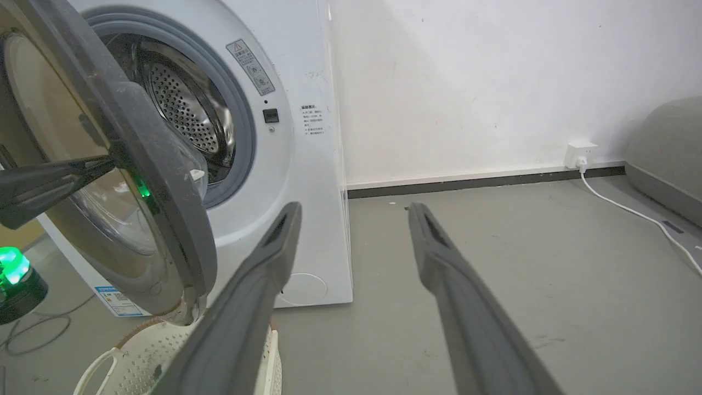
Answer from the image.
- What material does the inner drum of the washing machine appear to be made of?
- The inner drum appears to be made of metal.
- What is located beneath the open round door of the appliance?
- A white basket is beneath the open door.
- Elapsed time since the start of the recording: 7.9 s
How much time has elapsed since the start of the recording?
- The elapsed time since the start of the recording is 7.9 s.
- By how much does the camera's distance to pixel x=367, y=199 exceed its distance to pixel x=465, y=216? Report lengths in centimetres. Answer in a sentence.
- How much farther pixel x=367, y=199 is than pixel x=465, y=216 from the camera: 14.6 centimeters.
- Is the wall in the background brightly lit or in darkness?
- Brightly lit
